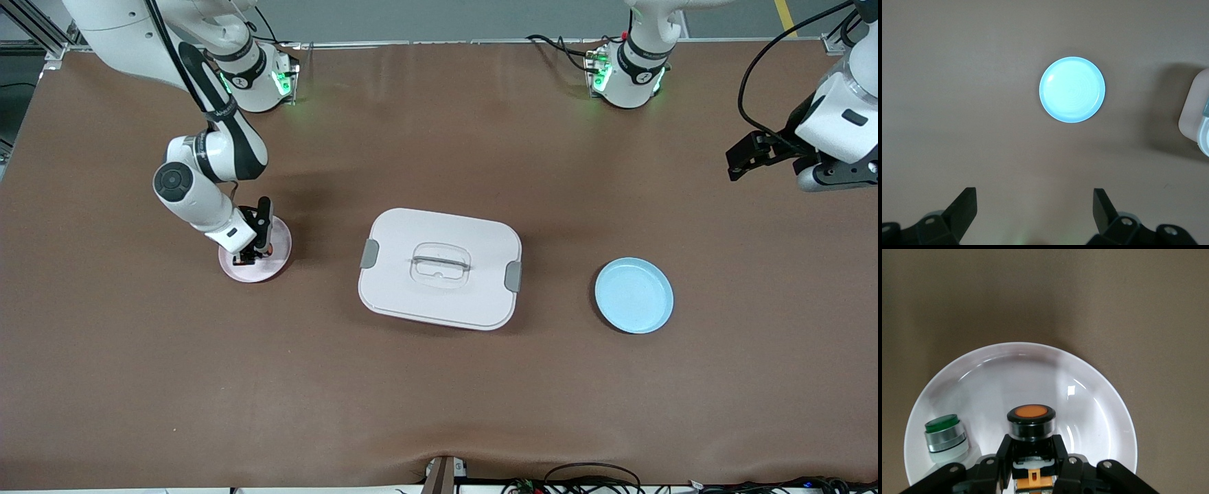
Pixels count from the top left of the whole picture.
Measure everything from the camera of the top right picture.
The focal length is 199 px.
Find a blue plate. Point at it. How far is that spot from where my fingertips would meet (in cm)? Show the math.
Where the fingertips would meet: pixel (1034, 199), depth ≈ 16.4 cm
Blue plate: pixel (1073, 90), depth ≈ 57.4 cm
Forward = object depth - fingertip depth = 57.4 - 16.4 = 41.0 cm
Right of the fingertips ≈ 8.5 cm
Down from the fingertips ≈ -16.1 cm
Total distance = √(forward² + right² + down²) = √(41.0² + 8.5² + (-16.1)²) = 44.9 cm
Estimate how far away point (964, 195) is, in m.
0.136
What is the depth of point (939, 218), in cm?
10.6
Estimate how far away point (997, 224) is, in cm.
68.9
